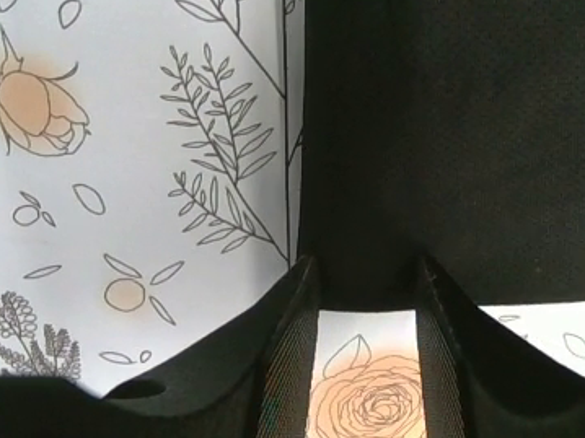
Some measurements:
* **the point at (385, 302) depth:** 16.0 cm
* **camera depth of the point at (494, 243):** 15.3 cm
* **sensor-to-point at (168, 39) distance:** 12.9 cm
